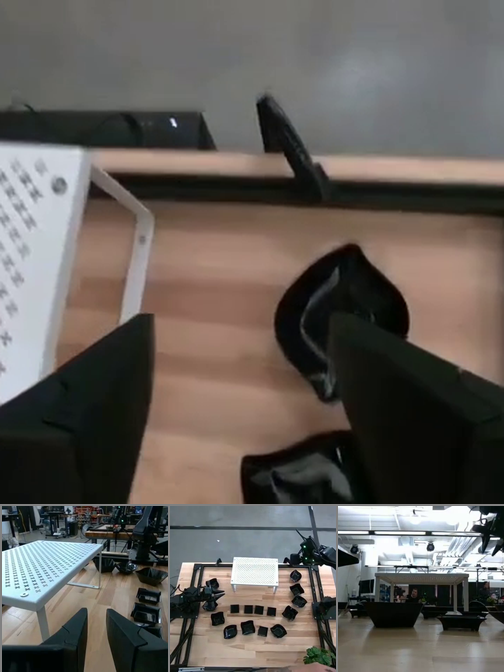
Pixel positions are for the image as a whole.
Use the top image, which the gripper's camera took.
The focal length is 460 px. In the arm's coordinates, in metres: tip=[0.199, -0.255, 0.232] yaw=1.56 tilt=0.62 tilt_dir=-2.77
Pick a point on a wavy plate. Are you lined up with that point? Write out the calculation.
Wavy plate: pixel (305, 302)
Going straight down, the gripper lands at: (304, 346)
Error right in the image ≈ 0.003 m
Error up in the image ≈ 0.031 m
Image right, in the arm's axes = (cos(yaw), sin(yaw)) = (cos(1.56), sin(1.56)) = (0.011, 1.000)
Image up, in the arm's axes = (-sin(yaw), cos(yaw)) = (-1.000, 0.011)
Move = error right · image right + error up · image up = 0.003 · (0.011, 1.000) + 0.031 · (-1.000, 0.011) = (-0.031, 0.003) m
Target = tip + move = (0.199, -0.255) + (-0.031, 0.003) = (0.168, -0.252) m
Distance to move = √((-0.031)² + 0.003²) = 0.031 m
Lined up (within 0.02 m)? 0.031 ≥ 0.02, so no
